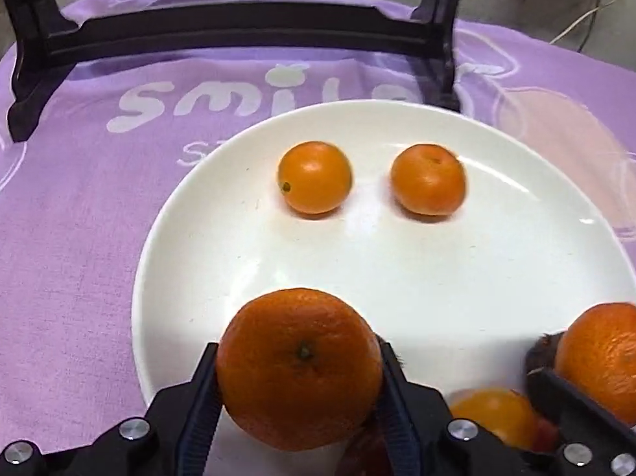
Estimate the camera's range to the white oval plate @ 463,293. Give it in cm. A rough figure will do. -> Around 19 centimetres
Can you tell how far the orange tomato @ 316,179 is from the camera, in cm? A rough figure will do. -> Around 19 centimetres
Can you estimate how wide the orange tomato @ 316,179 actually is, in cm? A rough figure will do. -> Around 4 centimetres
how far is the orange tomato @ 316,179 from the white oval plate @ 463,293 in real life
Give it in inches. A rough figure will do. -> Around 4 inches
